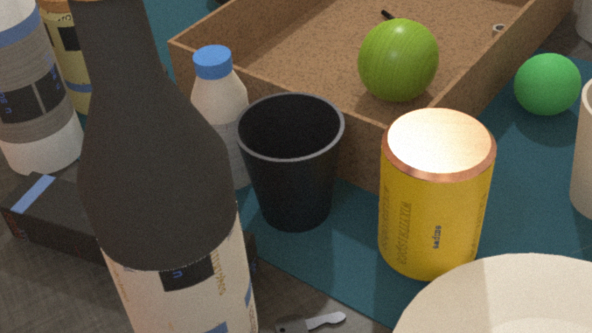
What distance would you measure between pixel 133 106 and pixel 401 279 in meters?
0.281

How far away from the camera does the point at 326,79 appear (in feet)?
2.198

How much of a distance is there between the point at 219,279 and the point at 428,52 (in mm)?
341

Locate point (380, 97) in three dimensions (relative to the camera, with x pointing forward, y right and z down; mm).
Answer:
(615, 81, -66)

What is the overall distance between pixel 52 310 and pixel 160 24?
1.379ft

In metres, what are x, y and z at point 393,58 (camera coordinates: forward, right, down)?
(0.580, 0.088, -0.098)

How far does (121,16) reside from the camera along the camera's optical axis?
245 millimetres

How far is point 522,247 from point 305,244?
165 mm

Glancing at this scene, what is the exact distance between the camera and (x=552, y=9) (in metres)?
0.680

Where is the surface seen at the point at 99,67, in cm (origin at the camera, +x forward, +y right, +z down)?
(25.8, -8.0, -4.0)

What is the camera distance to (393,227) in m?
0.454

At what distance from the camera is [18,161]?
0.581 metres

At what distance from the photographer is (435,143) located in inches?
16.72

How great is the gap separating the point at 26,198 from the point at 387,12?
0.452 meters

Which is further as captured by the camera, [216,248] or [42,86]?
[42,86]

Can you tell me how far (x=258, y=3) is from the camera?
69.4 centimetres

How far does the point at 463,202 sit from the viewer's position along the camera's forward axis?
41.9 centimetres

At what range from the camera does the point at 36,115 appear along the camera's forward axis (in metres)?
0.551

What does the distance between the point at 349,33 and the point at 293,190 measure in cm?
31.5

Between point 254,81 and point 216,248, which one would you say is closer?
point 216,248
